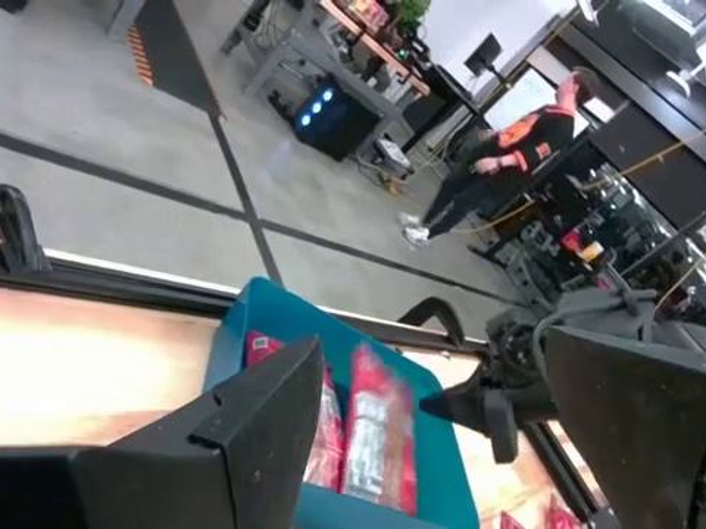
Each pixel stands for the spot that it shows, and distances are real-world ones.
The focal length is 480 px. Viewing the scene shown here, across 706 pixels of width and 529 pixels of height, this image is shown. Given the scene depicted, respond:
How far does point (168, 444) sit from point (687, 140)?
4.129 m

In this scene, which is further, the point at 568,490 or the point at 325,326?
the point at 568,490

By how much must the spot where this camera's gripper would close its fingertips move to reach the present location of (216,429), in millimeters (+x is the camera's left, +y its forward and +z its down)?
(36, -44, 2)

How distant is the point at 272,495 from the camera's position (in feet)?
0.251

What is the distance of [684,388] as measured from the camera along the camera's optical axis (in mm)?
62

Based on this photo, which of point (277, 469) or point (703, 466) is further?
point (277, 469)

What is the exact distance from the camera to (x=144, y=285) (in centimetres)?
43.3

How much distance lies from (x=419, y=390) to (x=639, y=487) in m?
0.482

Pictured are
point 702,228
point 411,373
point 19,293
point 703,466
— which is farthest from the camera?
point 702,228

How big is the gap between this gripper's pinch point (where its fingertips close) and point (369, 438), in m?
0.347

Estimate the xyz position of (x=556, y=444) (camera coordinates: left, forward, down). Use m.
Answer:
(-0.346, 0.781, 0.306)

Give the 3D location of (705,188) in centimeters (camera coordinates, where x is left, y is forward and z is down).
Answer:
(-249.5, 317.5, -53.8)

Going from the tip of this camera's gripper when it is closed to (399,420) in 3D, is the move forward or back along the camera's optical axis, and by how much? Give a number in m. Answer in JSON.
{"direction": "forward", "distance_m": 0.352}

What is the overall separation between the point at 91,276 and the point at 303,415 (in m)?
0.371

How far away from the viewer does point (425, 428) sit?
0.502 m

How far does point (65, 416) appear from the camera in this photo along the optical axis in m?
0.339

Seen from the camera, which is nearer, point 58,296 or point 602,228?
point 58,296

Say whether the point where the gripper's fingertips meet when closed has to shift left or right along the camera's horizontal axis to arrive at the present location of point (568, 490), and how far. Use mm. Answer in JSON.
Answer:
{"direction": "right", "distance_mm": 332}

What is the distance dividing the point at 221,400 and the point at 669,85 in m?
4.243

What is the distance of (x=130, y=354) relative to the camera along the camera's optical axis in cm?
40.6

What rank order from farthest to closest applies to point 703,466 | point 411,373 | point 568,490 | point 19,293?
point 568,490 → point 411,373 → point 19,293 → point 703,466

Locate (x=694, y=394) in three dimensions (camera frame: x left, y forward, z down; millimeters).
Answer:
(-45, 60, 17)

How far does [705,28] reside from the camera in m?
2.994

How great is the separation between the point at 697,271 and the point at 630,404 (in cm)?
382.7

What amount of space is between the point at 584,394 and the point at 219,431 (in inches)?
2.45

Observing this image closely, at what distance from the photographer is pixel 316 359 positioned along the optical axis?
0.102 meters

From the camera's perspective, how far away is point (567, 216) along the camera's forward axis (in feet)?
11.423
